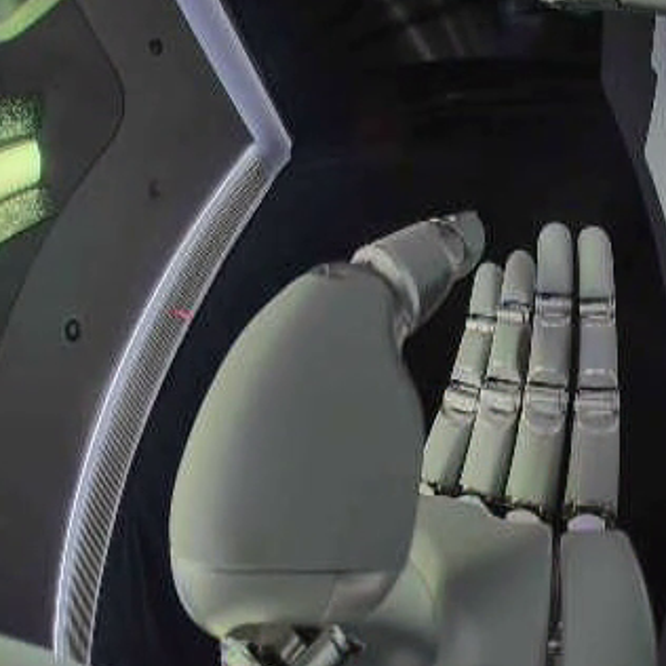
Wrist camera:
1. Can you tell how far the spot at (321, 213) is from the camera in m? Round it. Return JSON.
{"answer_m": 1.3}
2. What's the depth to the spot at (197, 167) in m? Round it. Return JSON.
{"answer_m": 1.4}
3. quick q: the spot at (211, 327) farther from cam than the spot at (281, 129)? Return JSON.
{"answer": false}
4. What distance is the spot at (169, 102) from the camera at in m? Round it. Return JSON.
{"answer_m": 1.2}
